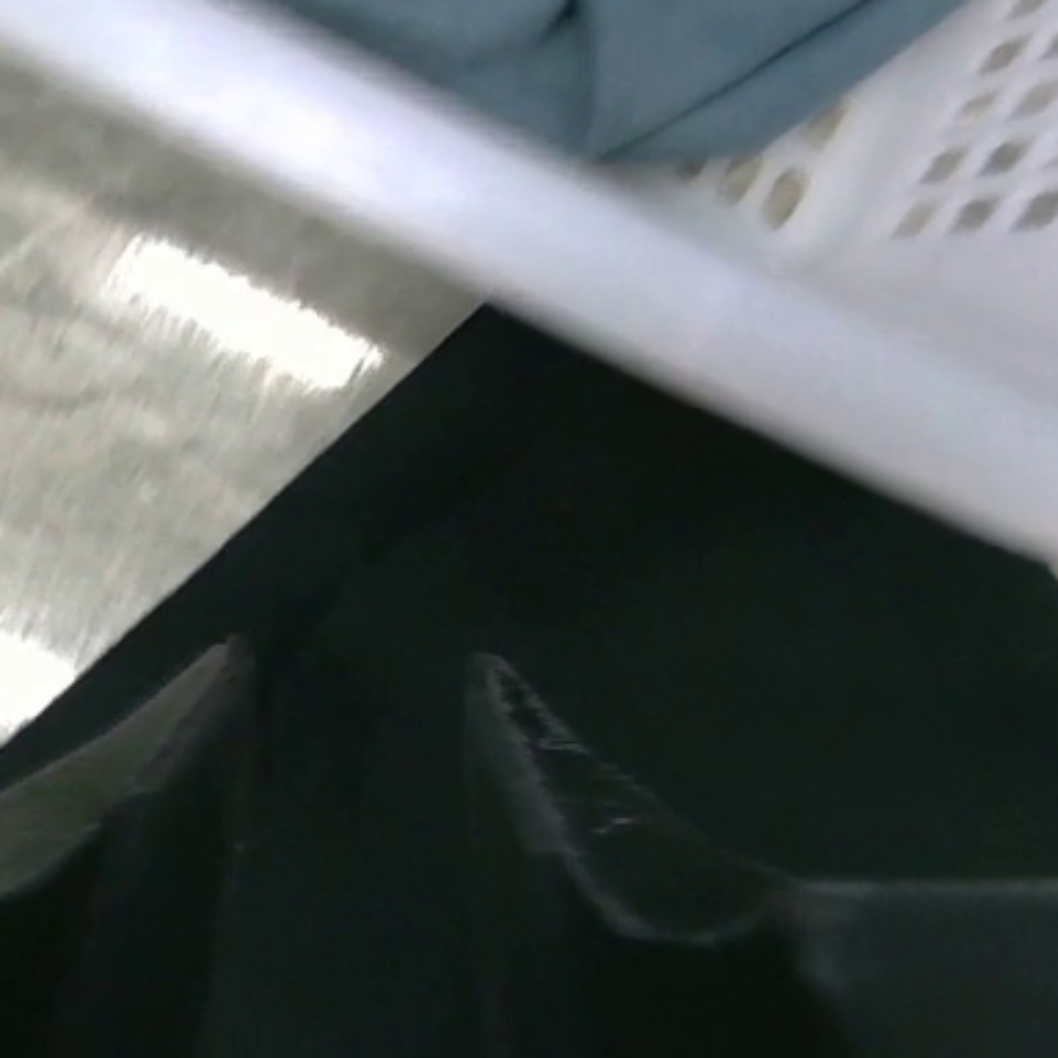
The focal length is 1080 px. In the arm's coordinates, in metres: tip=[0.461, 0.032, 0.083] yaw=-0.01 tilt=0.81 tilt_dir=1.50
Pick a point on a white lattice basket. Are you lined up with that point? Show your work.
White lattice basket: at (996, 285)
Going straight down, the gripper lands at: (353, 614)
Error right in the picture ≈ 0.096 m
Error up in the picture ≈ 0.058 m
Picture right, in the arm's axes = (cos(yaw), sin(yaw)) = (cos(-0.01), sin(-0.01)) = (1.000, -0.010)
Picture up, in the arm's axes = (-sin(yaw), cos(yaw)) = (0.010, 1.000)
Move = error right × picture right + error up × picture up = 0.096 × (1.000, -0.010) + 0.058 × (0.010, 1.000) = (0.097, 0.057) m
Goal = tip + move = (0.461, 0.032) + (0.097, 0.057) = (0.558, 0.089) m
Distance to move = √(0.097² + 0.057²) = 0.113 m
Lined up (within 0.02 m)? 0.113 ≥ 0.02, so no
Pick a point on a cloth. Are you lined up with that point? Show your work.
Cloth: at (646, 17)
Going straight down, the gripper lands at: (353, 614)
Error right in the picture ≈ 0.045 m
Error up in the picture ≈ 0.099 m
Picture right, in the arm's axes = (cos(yaw), sin(yaw)) = (cos(-0.01), sin(-0.01)) = (1.000, -0.010)
Picture up, in the arm's axes = (-sin(yaw), cos(yaw)) = (0.010, 1.000)
Move = error right × picture right + error up × picture up = 0.045 × (1.000, -0.010) + 0.099 × (0.010, 1.000) = (0.046, 0.099) m
Goal = tip + move = (0.461, 0.032) + (0.046, 0.099) = (0.507, 0.131) m
Distance to move = √(0.046² + 0.099²) = 0.109 m
Lined up (within 0.02 m)? 0.109 ≥ 0.02, so no
